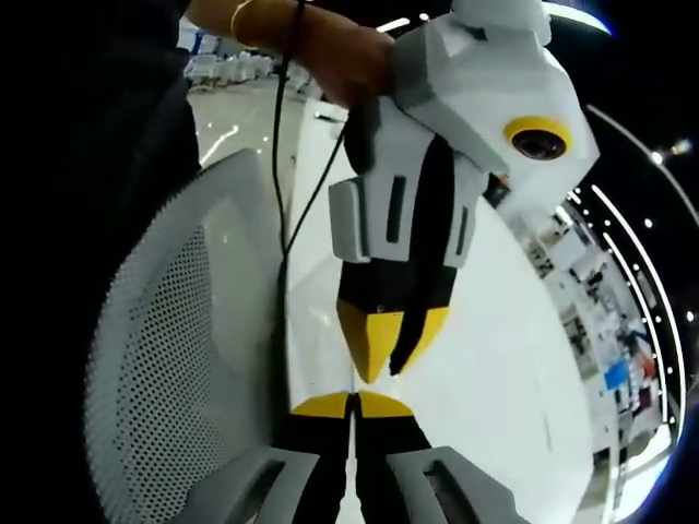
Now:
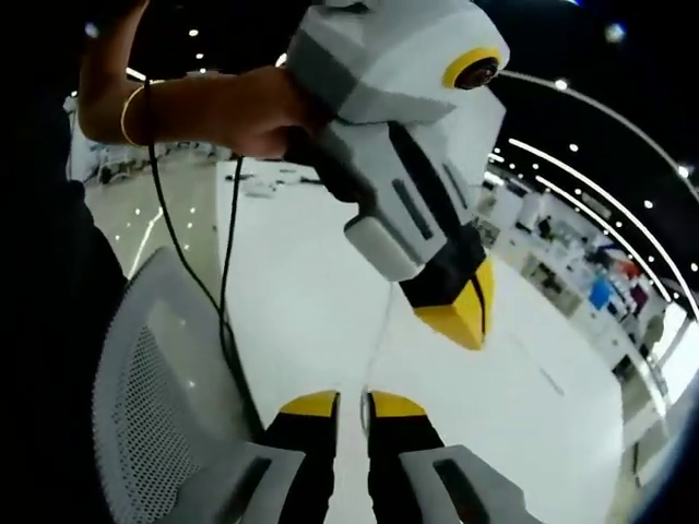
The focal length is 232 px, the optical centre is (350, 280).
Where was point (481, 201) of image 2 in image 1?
[549, 231]
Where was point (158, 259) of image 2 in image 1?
[240, 158]
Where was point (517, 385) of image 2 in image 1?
[520, 420]
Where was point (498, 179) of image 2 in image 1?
[568, 218]
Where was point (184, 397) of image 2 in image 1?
[214, 308]
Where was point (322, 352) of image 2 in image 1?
hidden
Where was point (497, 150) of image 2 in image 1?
[578, 190]
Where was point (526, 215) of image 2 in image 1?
[582, 265]
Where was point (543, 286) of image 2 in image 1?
[570, 340]
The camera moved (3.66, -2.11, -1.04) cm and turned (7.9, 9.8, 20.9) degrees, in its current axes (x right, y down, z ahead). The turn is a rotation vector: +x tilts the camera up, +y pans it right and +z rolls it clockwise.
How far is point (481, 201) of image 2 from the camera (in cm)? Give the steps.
In image 1: (549, 231)
Lens distortion: too large to triangulate
Depth ≈ 207.6 cm
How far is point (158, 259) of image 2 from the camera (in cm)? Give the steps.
In image 1: (240, 158)
Lens distortion: too large to triangulate
Depth ≈ 17.9 cm
